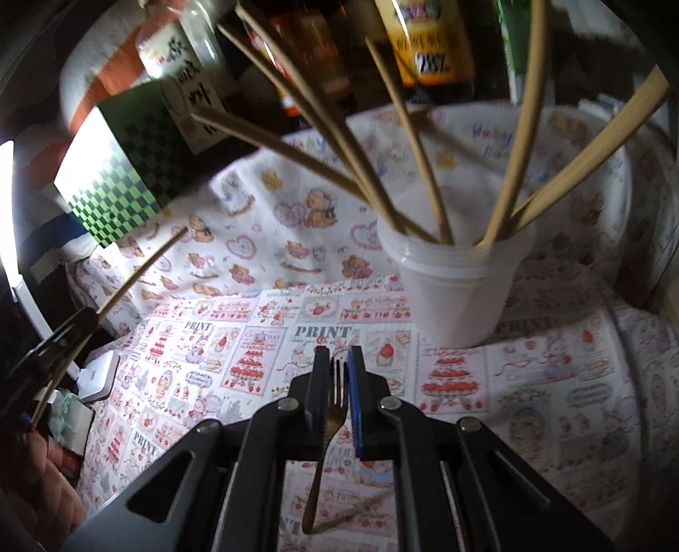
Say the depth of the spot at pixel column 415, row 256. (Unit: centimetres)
Estimated at 12.3 cm.
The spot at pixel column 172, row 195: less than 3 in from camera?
Nope
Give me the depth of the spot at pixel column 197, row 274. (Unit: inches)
Depth: 11.6 in.
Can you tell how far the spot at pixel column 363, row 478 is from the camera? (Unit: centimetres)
Roughly 13.4 cm.
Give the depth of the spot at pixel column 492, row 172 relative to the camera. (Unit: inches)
About 5.9 in.
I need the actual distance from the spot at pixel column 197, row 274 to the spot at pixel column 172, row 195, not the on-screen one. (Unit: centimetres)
Around 11.7 cm, point to point.
